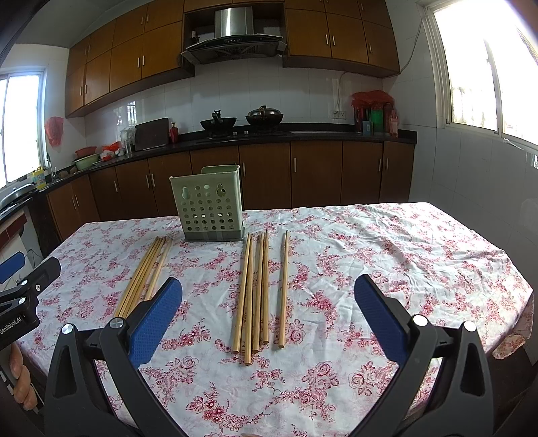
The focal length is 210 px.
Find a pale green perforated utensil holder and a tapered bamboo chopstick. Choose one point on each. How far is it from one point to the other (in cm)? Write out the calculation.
Pale green perforated utensil holder: at (208, 199), depth ≈ 37.8 cm
Tapered bamboo chopstick: at (239, 310), depth ≈ 24.8 cm
Offset across the image ≈ 17.2 cm
Depth offset = 37.8 − 24.8 = 13.0 cm
Total distance = √(offset across the image² + depth offset²) = √(17.2² + 13.0²) = 21.6 cm
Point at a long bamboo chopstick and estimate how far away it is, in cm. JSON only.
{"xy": [256, 349], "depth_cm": 19.2}
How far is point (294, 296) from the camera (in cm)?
27.3
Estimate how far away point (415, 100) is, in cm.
129.3
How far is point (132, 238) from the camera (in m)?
0.434
